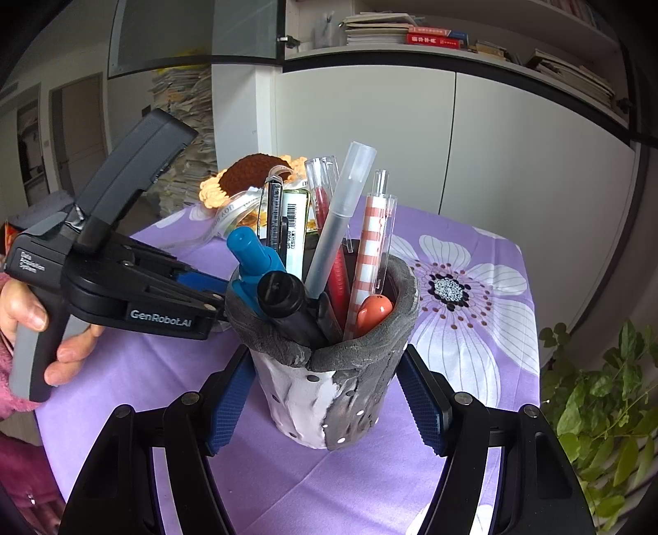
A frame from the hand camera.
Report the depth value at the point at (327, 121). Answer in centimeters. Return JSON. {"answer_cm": 59}
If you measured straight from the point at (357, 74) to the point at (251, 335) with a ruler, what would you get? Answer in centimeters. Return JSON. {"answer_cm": 68}
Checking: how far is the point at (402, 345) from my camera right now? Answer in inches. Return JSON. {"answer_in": 3}
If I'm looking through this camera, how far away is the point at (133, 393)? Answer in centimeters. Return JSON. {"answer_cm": 14}
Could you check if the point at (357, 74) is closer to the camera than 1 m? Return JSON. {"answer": true}
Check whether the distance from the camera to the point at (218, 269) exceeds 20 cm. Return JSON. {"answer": true}
